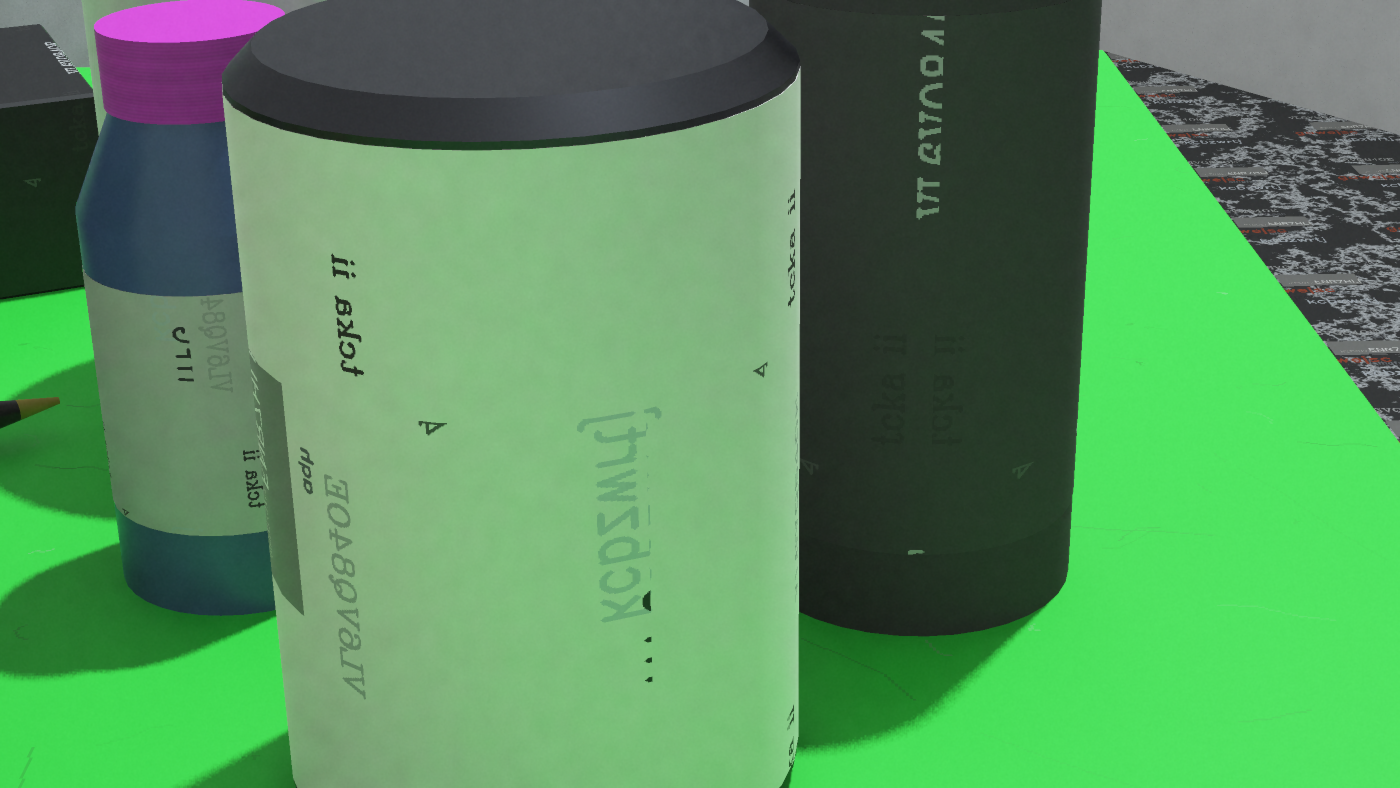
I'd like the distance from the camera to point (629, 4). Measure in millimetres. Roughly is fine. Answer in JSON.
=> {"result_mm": 290}
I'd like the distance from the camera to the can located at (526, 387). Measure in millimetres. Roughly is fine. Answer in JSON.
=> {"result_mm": 257}
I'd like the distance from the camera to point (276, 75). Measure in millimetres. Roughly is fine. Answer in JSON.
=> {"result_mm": 260}
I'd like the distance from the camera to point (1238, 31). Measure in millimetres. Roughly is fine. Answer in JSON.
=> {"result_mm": 4110}
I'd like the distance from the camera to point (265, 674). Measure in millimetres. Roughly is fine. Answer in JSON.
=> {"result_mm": 346}
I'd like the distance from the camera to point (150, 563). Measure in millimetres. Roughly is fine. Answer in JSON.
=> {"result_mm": 364}
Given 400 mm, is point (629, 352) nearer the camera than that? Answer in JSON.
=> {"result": true}
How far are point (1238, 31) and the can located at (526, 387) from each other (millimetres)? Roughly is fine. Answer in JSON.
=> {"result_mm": 4051}
